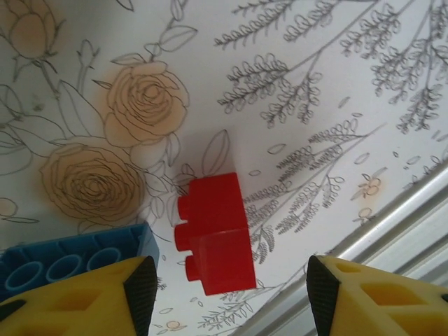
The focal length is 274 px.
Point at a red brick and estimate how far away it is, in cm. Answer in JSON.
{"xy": [213, 234], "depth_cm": 8.4}
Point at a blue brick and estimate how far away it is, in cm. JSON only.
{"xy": [70, 259], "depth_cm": 10.5}
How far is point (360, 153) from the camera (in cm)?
11.0
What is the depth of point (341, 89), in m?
0.096
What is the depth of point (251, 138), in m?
0.103
